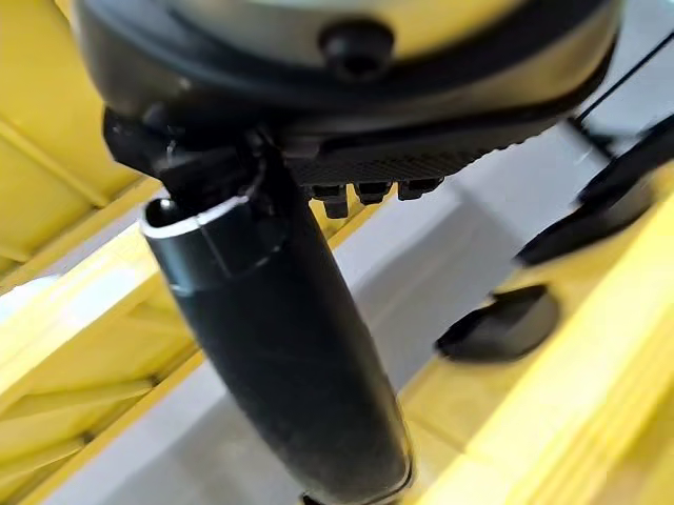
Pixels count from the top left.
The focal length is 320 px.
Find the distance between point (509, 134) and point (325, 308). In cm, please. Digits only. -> 5.0
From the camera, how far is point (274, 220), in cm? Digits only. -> 6.7
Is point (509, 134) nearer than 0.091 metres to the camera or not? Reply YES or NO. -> YES.
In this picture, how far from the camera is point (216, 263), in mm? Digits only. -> 65
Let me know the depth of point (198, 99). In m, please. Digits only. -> 0.054
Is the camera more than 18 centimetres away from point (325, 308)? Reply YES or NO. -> NO.
